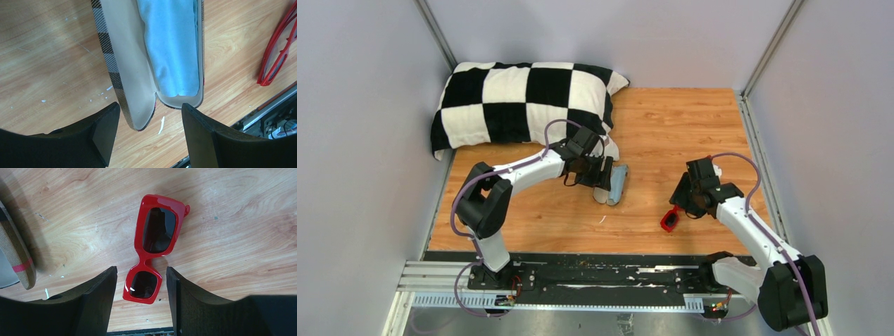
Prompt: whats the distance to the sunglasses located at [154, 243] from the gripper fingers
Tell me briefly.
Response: The gap between the jaw tips and the sunglasses located at [154, 243] is about 3.2 cm.

